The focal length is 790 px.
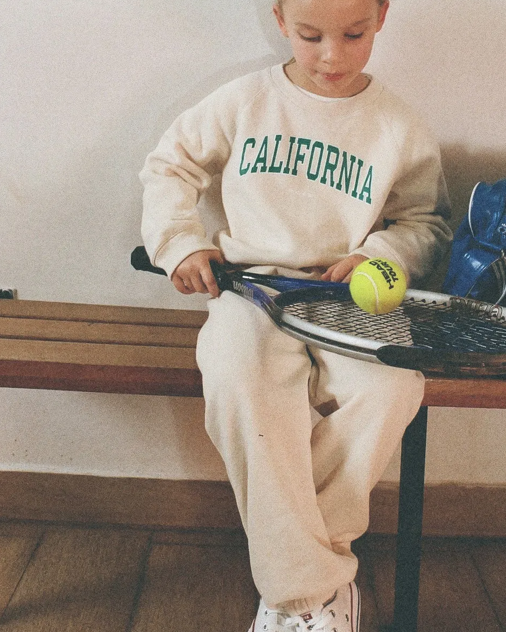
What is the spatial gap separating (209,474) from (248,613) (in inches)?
13.2

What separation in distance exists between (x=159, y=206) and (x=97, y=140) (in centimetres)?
30

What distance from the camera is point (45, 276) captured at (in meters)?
1.76

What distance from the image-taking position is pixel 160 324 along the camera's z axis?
5.25 ft

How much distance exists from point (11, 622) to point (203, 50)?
115 cm

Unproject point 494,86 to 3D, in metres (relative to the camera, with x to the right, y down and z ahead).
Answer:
(0.51, -0.48, 1.59)

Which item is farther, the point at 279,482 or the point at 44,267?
the point at 44,267

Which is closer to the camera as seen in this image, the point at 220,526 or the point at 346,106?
the point at 346,106

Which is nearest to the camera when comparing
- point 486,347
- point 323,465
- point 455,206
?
point 486,347

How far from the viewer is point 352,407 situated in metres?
1.28

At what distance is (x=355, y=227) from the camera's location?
1.49 meters

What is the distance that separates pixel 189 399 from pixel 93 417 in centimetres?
22

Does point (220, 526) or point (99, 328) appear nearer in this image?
point (99, 328)

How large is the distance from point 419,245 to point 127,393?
0.64 m

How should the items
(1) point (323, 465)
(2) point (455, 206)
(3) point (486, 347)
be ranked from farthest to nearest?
1. (2) point (455, 206)
2. (1) point (323, 465)
3. (3) point (486, 347)

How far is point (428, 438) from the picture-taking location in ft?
5.98

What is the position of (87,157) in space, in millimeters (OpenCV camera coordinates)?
(-351, -338, 1673)

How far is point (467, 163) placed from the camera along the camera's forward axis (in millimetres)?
1635

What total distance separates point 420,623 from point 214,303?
74 cm

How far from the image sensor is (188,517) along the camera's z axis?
1842mm

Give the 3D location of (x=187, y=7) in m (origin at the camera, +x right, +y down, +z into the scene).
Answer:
(-0.14, -0.63, 1.57)

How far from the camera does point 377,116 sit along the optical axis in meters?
1.48

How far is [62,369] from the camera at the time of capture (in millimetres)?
1373
